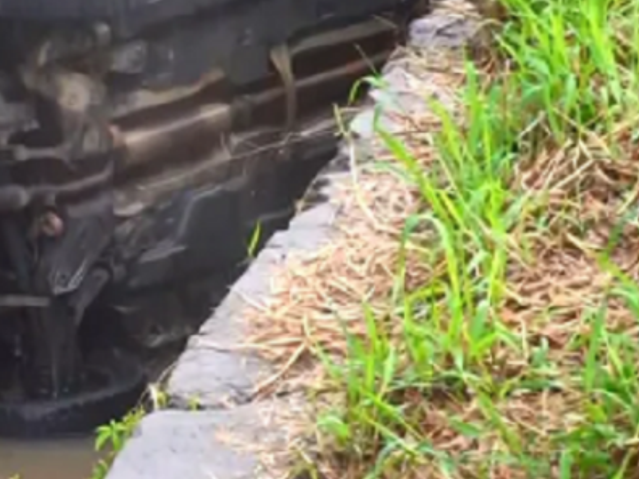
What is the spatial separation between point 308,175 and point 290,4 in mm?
417

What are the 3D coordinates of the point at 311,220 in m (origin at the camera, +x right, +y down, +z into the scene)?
(-0.01, -0.03, 4.06)

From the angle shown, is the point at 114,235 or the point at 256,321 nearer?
the point at 256,321

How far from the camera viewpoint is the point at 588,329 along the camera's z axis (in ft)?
11.1

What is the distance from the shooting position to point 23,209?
17.9 ft

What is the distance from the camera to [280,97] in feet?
19.4

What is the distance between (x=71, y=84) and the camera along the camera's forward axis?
542cm

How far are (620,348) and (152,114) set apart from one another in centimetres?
251

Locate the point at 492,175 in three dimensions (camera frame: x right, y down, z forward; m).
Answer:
(0.27, -0.10, 3.92)

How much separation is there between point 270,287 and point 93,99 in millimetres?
1754

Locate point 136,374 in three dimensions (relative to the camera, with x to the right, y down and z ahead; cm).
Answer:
(-43, 32, 572)

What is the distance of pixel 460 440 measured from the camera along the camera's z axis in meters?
3.23

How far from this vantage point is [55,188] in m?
5.47

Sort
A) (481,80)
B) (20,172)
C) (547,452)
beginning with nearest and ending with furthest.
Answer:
(547,452) < (481,80) < (20,172)

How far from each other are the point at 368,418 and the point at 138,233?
2388mm

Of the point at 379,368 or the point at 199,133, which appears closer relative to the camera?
the point at 379,368

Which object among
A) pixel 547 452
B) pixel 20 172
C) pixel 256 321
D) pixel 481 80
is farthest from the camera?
pixel 20 172

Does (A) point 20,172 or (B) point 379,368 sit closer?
(B) point 379,368

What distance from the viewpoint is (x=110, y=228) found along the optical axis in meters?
5.54

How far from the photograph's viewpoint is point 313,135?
595 cm

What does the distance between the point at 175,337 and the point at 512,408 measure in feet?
8.35

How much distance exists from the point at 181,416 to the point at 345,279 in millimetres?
453

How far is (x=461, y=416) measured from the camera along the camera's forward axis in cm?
326
